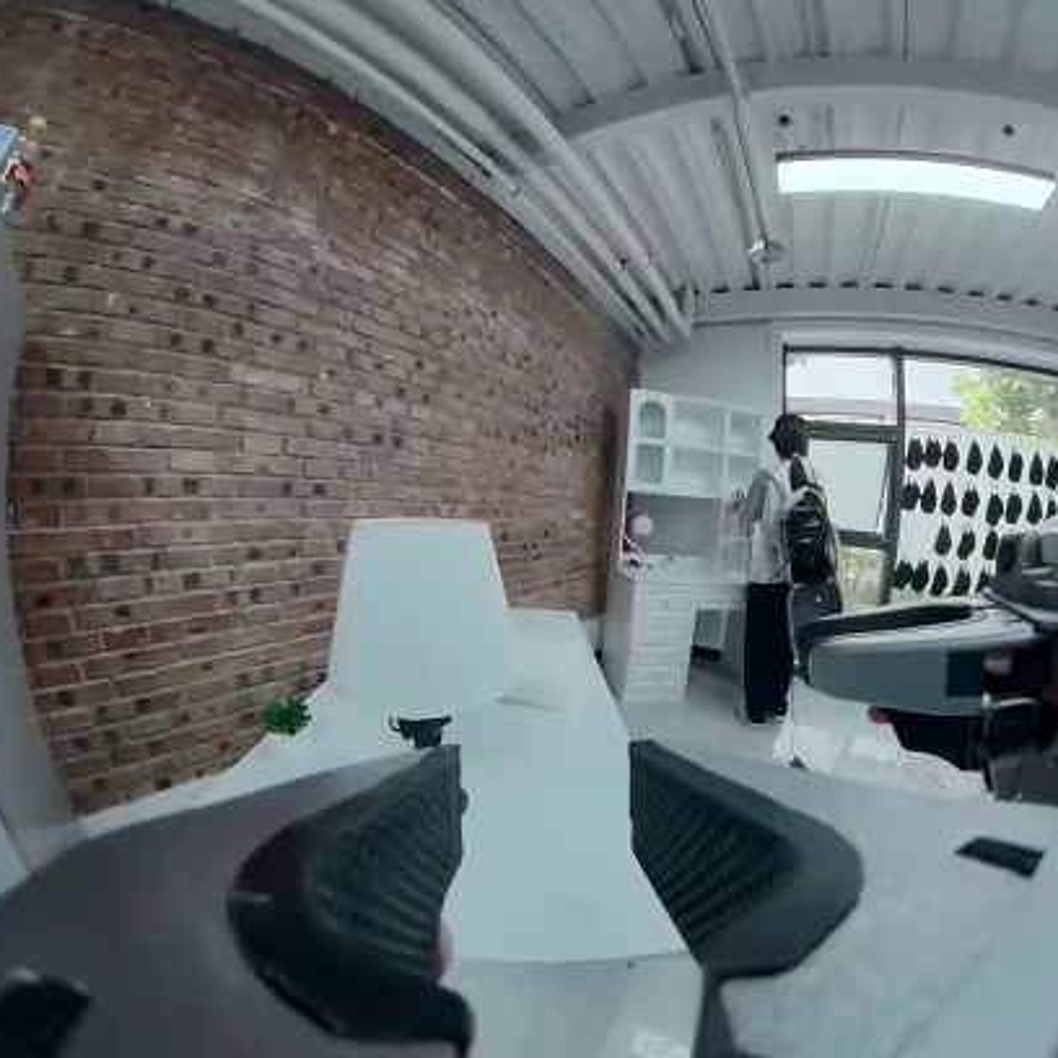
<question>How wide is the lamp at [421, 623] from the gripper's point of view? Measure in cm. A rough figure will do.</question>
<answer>Approx. 18 cm</answer>
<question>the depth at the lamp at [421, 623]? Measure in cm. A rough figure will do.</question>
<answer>Approx. 34 cm</answer>
